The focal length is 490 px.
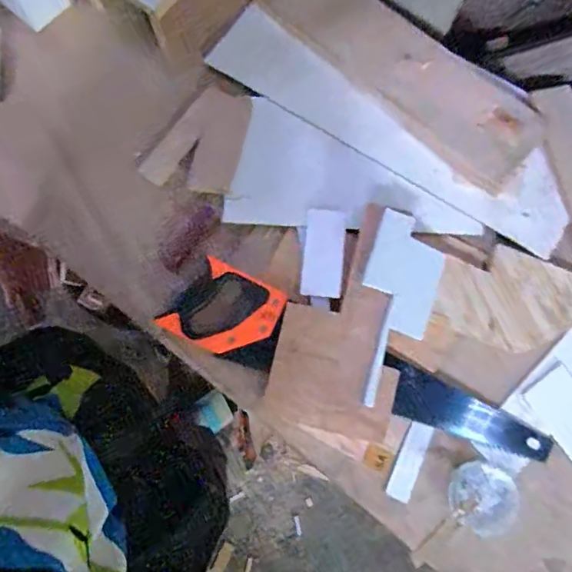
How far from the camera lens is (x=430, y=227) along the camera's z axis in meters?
0.680

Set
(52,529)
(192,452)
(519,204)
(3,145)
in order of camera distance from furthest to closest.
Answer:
(3,145) > (519,204) > (192,452) > (52,529)

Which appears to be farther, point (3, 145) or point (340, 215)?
point (3, 145)

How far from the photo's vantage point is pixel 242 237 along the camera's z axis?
2.225 feet

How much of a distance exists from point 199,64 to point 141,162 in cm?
17.8

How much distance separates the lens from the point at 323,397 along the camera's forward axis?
0.635m

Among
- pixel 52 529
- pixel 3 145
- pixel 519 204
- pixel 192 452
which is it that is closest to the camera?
pixel 52 529

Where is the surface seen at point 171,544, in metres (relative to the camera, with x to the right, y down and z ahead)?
(-0.129, 0.293, 0.554)

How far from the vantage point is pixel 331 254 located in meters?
0.659

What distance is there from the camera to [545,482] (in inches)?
25.28

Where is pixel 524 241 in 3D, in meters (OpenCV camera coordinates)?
(0.328, -0.061, 0.671)

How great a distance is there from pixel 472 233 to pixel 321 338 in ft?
0.848

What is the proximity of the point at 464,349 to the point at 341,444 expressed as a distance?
0.204 meters

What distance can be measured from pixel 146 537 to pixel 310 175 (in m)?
0.499

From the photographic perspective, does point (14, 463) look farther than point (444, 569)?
No

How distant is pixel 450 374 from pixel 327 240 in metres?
0.241

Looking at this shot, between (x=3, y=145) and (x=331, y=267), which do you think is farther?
(x=3, y=145)

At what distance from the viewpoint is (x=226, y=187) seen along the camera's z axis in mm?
697

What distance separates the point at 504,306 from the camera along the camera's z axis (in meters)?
0.654

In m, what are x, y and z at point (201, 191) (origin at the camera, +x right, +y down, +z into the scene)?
(-0.121, -0.135, 0.701)

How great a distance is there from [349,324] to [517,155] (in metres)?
0.329

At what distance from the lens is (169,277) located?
665 millimetres

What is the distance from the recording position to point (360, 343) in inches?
24.96
